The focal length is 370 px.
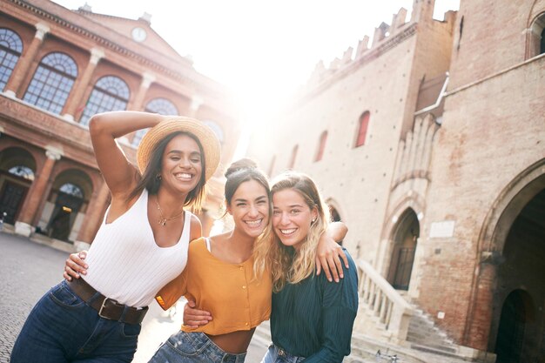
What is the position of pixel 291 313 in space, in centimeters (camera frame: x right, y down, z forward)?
(10, 73, 206)

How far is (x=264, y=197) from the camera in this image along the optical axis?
234cm

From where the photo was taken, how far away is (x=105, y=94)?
21156 mm

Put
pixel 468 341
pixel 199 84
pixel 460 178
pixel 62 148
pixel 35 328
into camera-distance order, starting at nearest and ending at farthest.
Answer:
pixel 35 328
pixel 468 341
pixel 460 178
pixel 62 148
pixel 199 84

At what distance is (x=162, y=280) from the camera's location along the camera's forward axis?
2.04 m

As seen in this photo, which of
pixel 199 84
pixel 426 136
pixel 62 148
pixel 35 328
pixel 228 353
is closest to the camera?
pixel 35 328

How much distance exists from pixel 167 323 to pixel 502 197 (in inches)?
336

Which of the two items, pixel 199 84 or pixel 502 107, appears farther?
pixel 199 84

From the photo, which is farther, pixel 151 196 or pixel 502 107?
pixel 502 107

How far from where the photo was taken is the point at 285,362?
208 centimetres

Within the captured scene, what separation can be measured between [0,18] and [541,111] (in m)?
24.7

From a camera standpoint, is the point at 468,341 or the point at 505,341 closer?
the point at 468,341

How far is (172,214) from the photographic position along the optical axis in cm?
219

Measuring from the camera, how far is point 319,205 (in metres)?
2.38

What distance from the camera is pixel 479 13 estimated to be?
39.8 feet

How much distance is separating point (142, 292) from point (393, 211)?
40.8ft

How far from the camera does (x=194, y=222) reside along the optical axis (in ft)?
7.87

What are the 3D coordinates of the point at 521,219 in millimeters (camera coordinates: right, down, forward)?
(7478, 1148, 11172)

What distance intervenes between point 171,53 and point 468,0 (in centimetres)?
1896

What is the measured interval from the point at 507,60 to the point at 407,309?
7.57m

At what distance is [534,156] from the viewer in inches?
354

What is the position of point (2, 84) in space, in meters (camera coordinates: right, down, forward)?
(-14.20, -5.08, 19.58)

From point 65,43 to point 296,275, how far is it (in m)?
23.4
